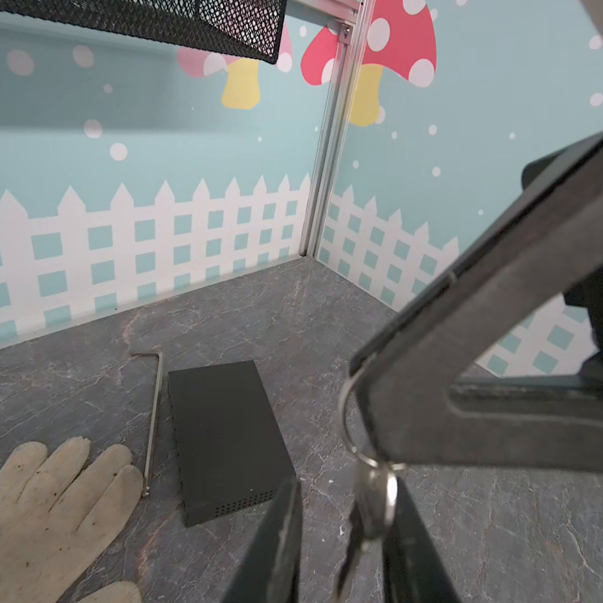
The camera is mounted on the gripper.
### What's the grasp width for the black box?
Width-wise, the black box comes in at 10.0 cm.

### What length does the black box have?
The longest side of the black box is approximately 15.6 cm.

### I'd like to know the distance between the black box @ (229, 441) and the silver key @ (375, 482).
distance from the black box @ (229, 441) to the silver key @ (375, 482) is roughly 34.3 cm

